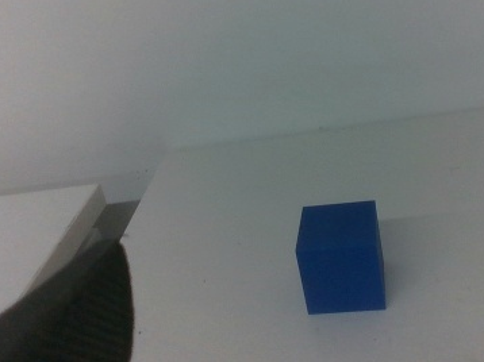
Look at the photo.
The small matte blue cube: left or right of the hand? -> right
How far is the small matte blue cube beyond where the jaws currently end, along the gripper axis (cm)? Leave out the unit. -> 21.8
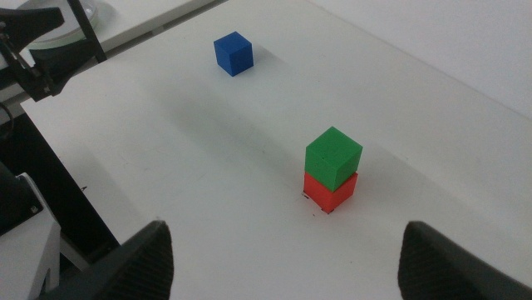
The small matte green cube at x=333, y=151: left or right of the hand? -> right
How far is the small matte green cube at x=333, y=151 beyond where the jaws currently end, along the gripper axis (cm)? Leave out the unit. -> 31.8
